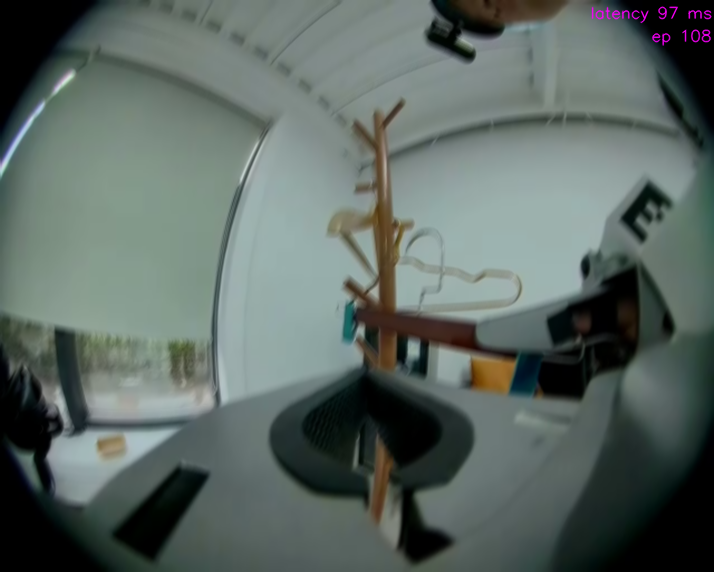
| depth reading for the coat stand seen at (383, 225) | 32 centimeters. |
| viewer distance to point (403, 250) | 136 centimeters. |
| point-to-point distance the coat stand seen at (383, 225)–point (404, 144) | 168 centimeters. |
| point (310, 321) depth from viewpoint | 107 centimeters. |
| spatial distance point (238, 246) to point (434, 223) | 135 centimeters. |
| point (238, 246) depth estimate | 72 centimeters. |
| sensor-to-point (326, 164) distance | 127 centimeters. |
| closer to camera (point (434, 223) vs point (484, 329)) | Point (484, 329). |
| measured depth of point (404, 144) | 135 centimeters. |
